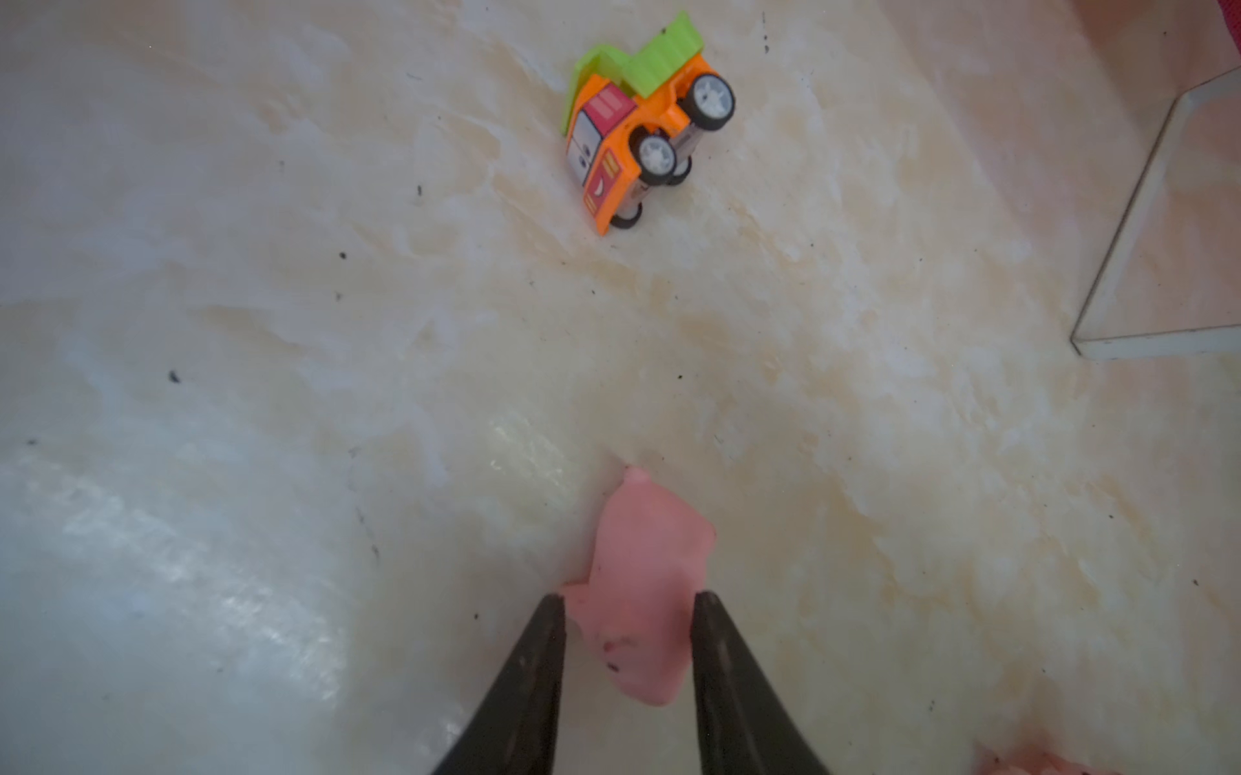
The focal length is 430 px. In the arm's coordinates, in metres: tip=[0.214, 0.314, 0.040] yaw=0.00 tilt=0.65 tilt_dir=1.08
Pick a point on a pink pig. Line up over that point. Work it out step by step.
Pink pig: at (631, 609)
Going straight down, the gripper lands at: (603, 592)
Gap right in the image ≈ 0.005 m
Gap up in the image ≈ -0.003 m
Image right, in the arm's axes = (cos(yaw), sin(yaw)) = (cos(0.00), sin(0.00)) = (1.000, 0.000)
Image up, in the arm's axes = (-sin(yaw), cos(yaw)) = (0.000, 1.000)
Move = gap right * image right + gap up * image up = 0.005 * (1.000, 0.000) + (-0.003) * (0.000, 1.000) = (0.005, -0.003) m
Target = tip + move = (0.214, 0.314) + (0.005, -0.003) = (0.219, 0.311) m
Length of the move = sqrt(0.005^2 + (-0.003)^2) = 0.006 m
Already lined up (within 0.02 m)? 0.006 < 0.02, so yes
